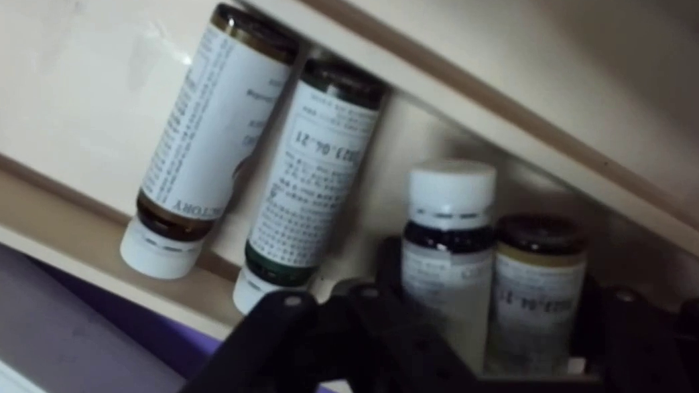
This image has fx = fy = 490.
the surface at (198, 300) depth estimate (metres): 0.153
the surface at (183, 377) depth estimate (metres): 0.187
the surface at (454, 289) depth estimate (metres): 0.122
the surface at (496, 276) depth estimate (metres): 0.131
